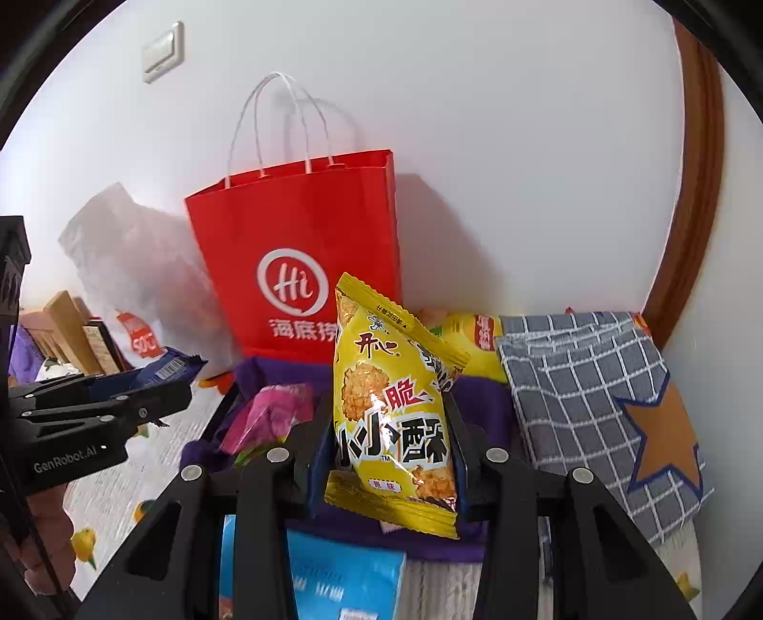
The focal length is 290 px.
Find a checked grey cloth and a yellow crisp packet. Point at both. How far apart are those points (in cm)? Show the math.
Checked grey cloth: pixel (568, 366), depth ≈ 33.2 cm
Yellow crisp packet: pixel (393, 371), depth ≈ 9.2 cm
Gap in the image plane ≈ 23.9 cm
Depth gap = 33.2 - 9.2 = 24.0 cm
Total distance = sqrt(gap in the image plane^2 + depth gap^2) = sqrt(23.9^2 + 24.0^2) = 33.9 cm
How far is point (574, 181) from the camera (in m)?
0.298
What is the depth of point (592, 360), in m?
0.327
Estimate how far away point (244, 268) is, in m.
0.300
